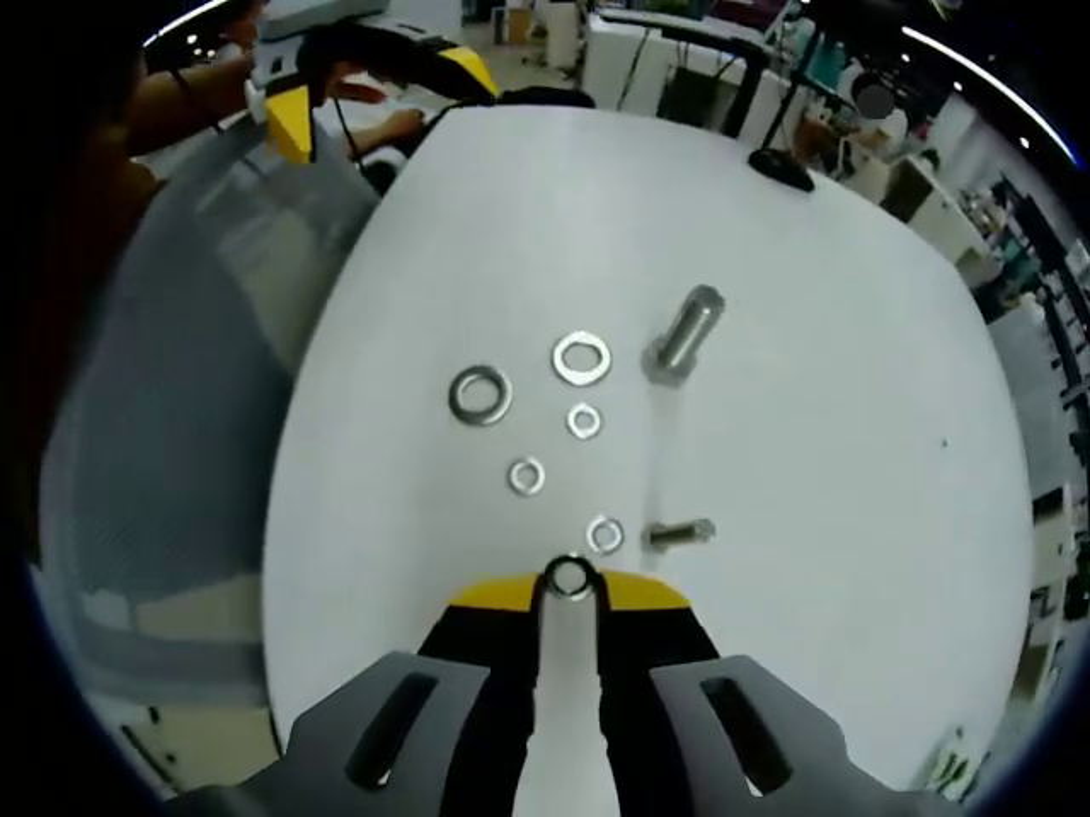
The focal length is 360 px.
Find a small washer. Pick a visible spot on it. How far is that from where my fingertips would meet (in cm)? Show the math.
Where the fingertips would meet: pixel (569, 579), depth ≈ 12.5 cm
Small washer: pixel (581, 339), depth ≈ 21.5 cm
Forward = object depth - fingertip depth = 21.5 - 12.5 = 9.0 cm
Right of the fingertips ≈ 1.0 cm
Down from the fingertips ≈ -10.7 cm
Total distance = sqrt(forward^2 + right^2 + down^2) = sqrt(9.0^2 + 1.0^2 + (-10.7)^2) = 14.0 cm
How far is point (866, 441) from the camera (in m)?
0.20
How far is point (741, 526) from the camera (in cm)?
17.8
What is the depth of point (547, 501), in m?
0.18
